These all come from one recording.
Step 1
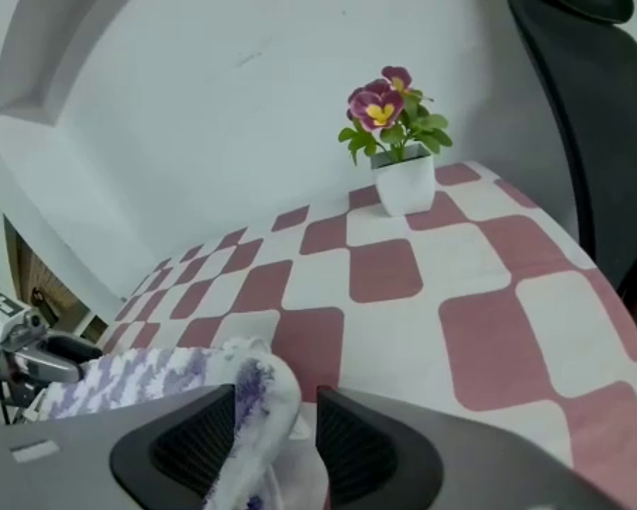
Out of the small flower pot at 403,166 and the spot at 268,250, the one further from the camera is the spot at 268,250.
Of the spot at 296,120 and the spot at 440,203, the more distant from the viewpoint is the spot at 296,120.
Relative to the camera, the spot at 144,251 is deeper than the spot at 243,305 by 12.1 in.
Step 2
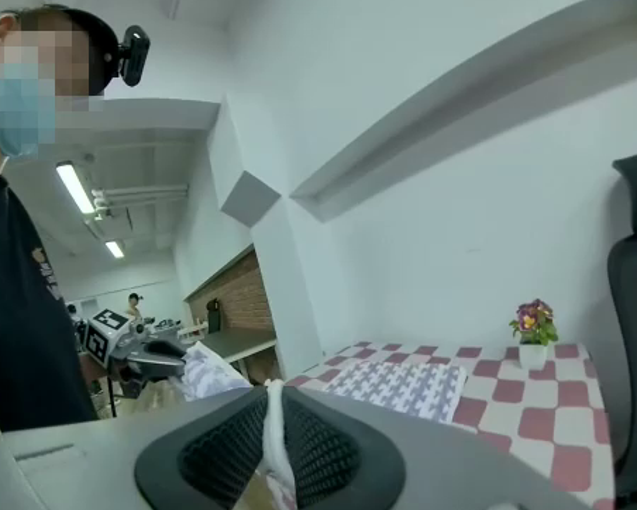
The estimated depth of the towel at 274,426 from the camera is 3.2 in.
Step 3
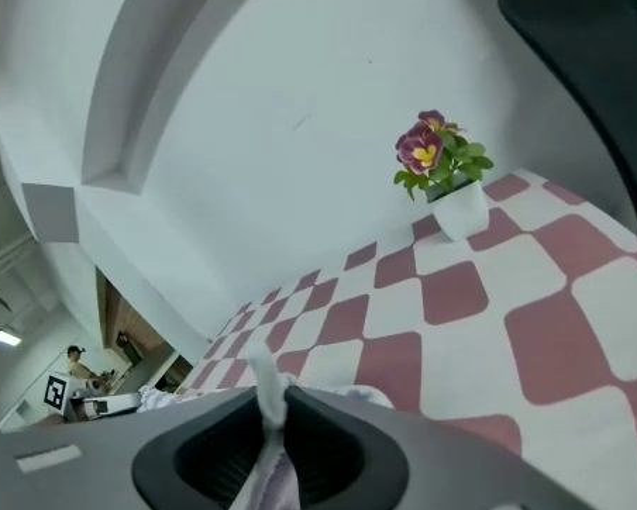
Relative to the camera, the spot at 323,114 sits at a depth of 15.4 in.
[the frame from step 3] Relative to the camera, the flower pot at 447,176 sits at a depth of 8.9 in.
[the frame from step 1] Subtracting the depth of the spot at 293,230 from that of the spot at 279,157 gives 2.0 in.
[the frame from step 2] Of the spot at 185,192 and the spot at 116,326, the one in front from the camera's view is the spot at 116,326.
